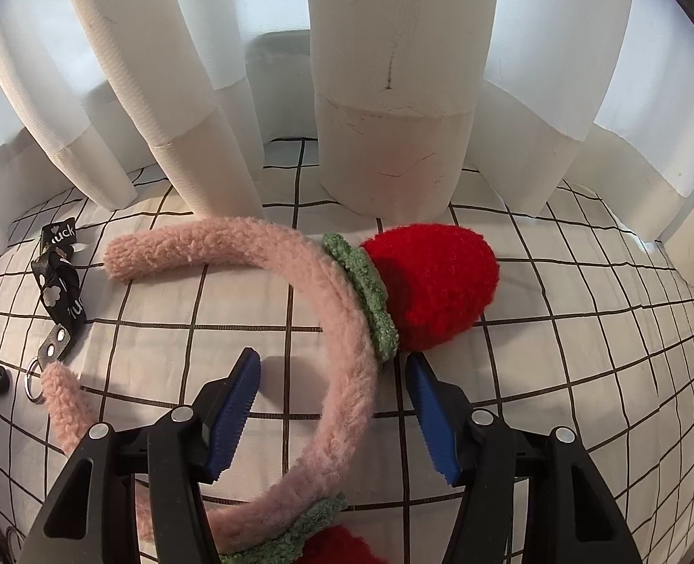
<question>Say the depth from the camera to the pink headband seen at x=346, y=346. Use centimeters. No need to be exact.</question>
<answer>10 cm.</answer>
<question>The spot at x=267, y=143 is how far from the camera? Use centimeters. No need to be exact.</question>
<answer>21 cm.</answer>
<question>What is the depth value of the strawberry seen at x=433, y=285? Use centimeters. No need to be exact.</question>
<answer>11 cm.</answer>
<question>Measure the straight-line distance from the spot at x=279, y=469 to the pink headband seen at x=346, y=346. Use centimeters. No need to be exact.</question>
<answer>6 cm.</answer>
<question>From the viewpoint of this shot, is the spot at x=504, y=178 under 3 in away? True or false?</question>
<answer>False.</answer>
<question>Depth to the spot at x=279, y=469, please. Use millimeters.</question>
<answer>100 mm.</answer>
